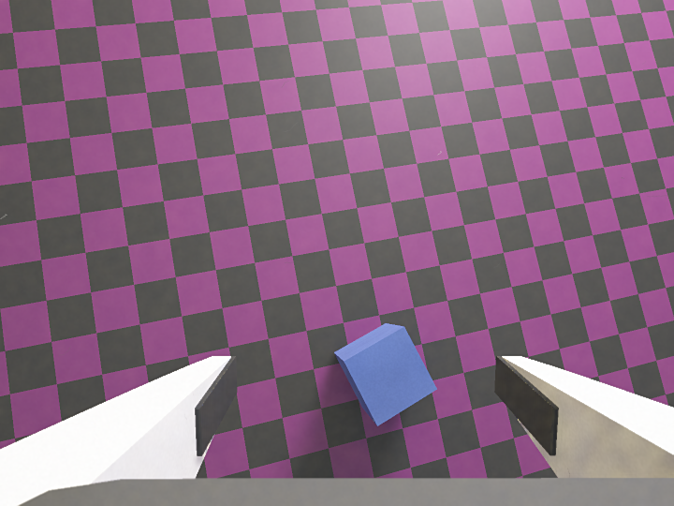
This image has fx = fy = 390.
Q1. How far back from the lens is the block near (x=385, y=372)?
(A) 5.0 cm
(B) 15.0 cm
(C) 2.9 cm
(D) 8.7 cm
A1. B

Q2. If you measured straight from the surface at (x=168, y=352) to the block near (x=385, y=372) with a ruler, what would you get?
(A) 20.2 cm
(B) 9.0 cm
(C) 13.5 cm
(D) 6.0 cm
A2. B

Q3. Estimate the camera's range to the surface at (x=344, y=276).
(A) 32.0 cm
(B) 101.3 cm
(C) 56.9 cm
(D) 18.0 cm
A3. D

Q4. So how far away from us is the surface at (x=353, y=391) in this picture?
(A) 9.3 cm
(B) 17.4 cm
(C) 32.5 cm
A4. B

